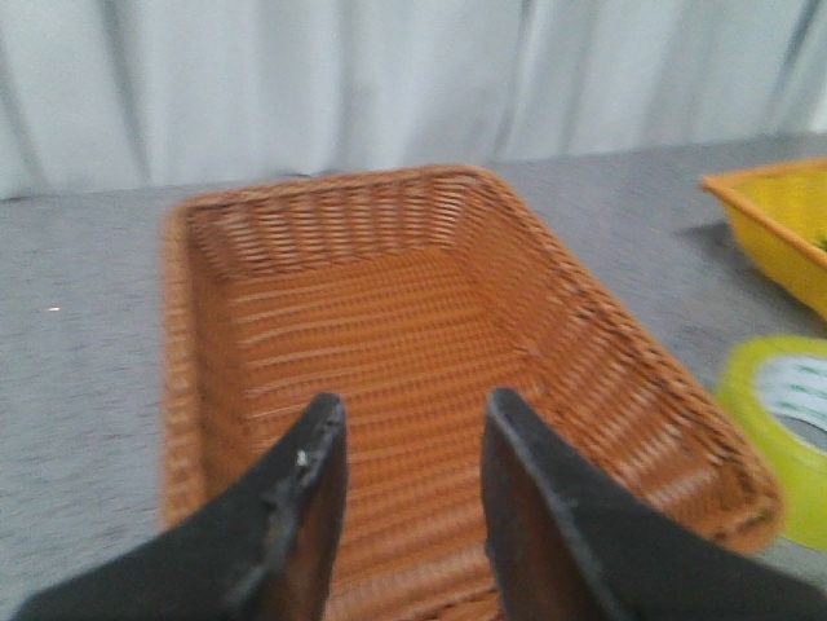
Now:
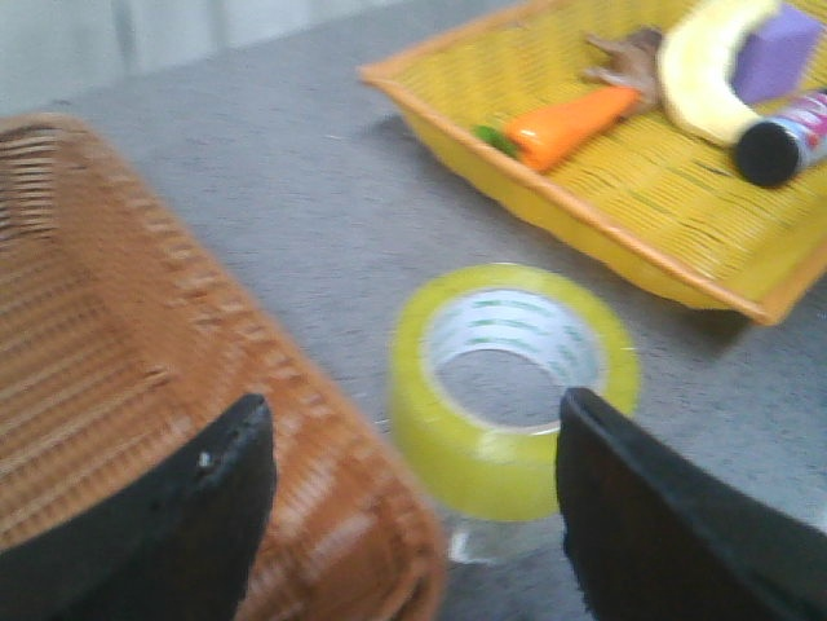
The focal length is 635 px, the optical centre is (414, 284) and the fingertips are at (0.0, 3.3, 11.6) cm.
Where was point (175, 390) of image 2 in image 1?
[534, 364]
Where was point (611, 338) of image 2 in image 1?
out of view
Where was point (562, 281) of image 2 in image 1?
out of view
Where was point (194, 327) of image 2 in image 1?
[569, 317]
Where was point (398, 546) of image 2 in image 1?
[744, 488]
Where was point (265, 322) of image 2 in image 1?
[634, 321]
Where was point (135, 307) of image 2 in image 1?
[514, 302]
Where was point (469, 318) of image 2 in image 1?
[787, 380]
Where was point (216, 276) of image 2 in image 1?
[593, 285]
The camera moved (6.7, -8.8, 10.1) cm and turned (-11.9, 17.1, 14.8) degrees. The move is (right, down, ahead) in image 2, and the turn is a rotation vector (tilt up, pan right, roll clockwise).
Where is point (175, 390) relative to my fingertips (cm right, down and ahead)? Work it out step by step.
Same point in image 1: (534, 364)
Lens distortion: small
Corrected for the turn = (534, 364) rotated by (11.9, -17.1, -14.8) degrees = (343, 223)
Parallax in x = 343 - 175 = 168 px
Pixels from centre = 343 - 414 = -71 px
Depth = (focal length · move right - pixels from centre · move ahead) / parallax = (635 · 6.7 - (-71) · 10.1) / 168 = (4254.5 - (-717.1)) / 168 = 4971.6 / 168 = 29.6 cm
Right of the camera = (x - centre x) · depth / focal length = (175 - 414) · 29.6 / 635 = -11.1 cm
Down from the camera = (y - centre y) · depth / focal length = (390 - 284) · 29.6 / 635 = 4.9 cm
From the fingertips = (right, down, depth) - fingertips = (-11.1, 4.9, 29.6) - (0.0, 3.3, 11.6) = (-11.1, 1.6, 18.0) cm
If I closed now, would that point be between the fingertips? no
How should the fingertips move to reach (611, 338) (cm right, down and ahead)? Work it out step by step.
Same point in image 1: out of view, so can't triangulate
Depth by eye ≈ 29.3 cm
Right of the camera = (x - centre x) · depth / focal length = (611 - 414) · 29.3 / 635 = 9.1 cm
Down from the camera = (y - centre y) · depth / focal length = (338 - 284) · 29.3 / 635 = 2.5 cm
From the fingertips = (right, down, depth) - fingertips = (9.1, 2.5, 29.3) - (0.0, 3.3, 11.6) = (9.1, -0.8, 17.7) cm
If I closed now, would that point be between the fingertips? no
